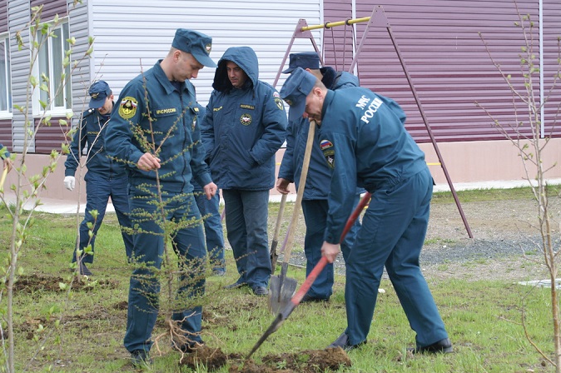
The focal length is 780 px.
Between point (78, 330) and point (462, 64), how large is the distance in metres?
14.1

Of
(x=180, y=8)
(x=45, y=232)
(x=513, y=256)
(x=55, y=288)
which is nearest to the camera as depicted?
(x=55, y=288)

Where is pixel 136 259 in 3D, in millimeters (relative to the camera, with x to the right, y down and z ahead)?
(-838, 425, 4516)

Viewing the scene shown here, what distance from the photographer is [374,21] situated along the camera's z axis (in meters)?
9.33

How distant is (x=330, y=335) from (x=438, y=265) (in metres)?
3.35

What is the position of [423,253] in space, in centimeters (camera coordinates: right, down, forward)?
(169, 80, 925)

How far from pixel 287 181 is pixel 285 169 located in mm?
108

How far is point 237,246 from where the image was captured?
7.12m

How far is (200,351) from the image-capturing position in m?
4.64

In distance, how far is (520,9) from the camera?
18.2 meters

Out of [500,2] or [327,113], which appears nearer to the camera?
[327,113]

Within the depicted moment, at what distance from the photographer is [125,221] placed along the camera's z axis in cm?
766

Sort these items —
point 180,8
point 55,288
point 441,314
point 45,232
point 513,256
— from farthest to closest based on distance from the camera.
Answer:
point 180,8 → point 45,232 → point 513,256 → point 55,288 → point 441,314

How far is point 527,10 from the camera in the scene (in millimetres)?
18335

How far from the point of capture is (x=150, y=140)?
4666 millimetres

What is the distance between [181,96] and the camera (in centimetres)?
481

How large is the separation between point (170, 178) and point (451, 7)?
14404 millimetres

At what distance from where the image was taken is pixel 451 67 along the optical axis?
17.8 m

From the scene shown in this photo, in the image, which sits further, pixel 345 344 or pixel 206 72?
pixel 206 72

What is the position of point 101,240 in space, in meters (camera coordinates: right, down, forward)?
(-2.33, 0.70, 10.08)

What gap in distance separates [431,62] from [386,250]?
13514 millimetres

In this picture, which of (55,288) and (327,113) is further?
(55,288)

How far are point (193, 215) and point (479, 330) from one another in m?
2.12
